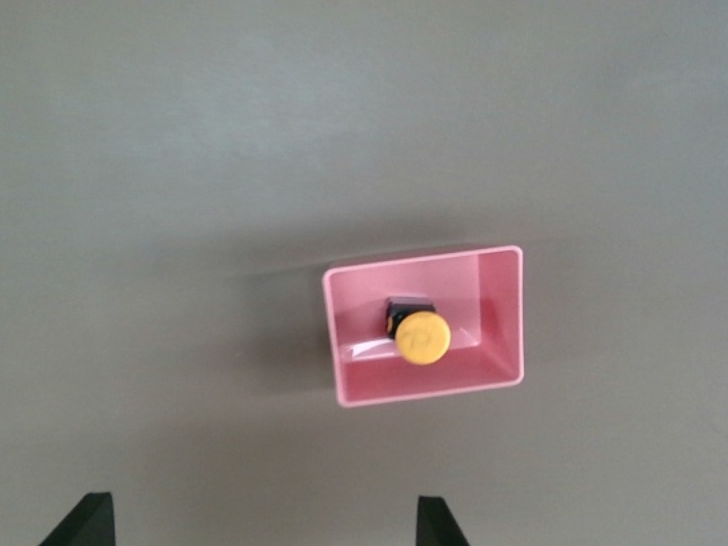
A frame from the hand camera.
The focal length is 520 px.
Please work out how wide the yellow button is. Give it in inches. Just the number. 1.5
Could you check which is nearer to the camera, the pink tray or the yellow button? yellow button
